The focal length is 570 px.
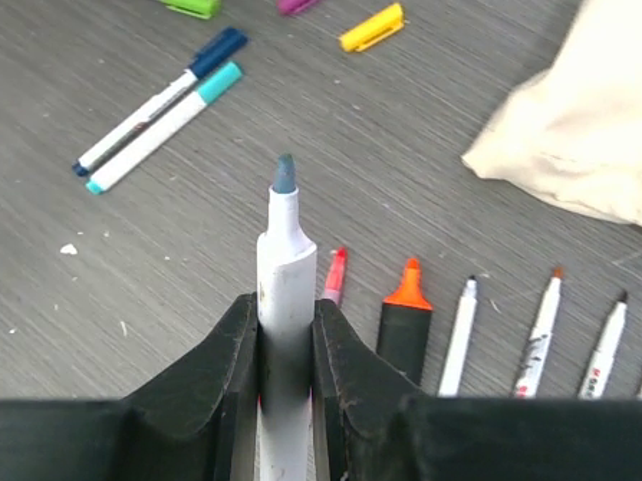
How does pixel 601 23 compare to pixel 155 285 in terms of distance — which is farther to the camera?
pixel 155 285

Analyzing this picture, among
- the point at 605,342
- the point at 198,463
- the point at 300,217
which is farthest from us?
the point at 300,217

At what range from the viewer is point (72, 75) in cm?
37.9

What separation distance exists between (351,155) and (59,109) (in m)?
0.20

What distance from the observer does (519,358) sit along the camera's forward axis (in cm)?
31.2

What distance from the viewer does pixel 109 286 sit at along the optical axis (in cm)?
34.8

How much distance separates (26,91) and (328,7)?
0.21m

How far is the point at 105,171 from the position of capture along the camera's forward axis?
0.35 m

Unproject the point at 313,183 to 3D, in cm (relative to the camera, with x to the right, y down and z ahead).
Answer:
(-0.5, -3.5, 34.4)

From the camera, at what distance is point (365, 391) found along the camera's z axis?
84mm

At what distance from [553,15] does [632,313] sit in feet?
0.59

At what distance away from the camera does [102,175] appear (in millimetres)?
352

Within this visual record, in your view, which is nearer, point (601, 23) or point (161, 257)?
point (601, 23)

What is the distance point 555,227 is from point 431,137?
0.09 metres

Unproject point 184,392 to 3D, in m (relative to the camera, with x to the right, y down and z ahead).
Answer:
(-0.020, 0.023, 0.082)

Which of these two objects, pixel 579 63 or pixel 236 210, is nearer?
pixel 579 63

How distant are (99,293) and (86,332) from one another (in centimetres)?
2.5

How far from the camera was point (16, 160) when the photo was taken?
0.37m

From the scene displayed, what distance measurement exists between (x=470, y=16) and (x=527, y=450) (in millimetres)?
361

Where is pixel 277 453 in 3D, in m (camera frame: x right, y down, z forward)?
(-0.011, 0.053, 0.141)

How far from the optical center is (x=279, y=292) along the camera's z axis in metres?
0.12

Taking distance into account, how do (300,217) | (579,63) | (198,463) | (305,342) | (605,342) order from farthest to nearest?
(300,217) > (605,342) > (579,63) > (305,342) > (198,463)

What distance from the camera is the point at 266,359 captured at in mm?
125
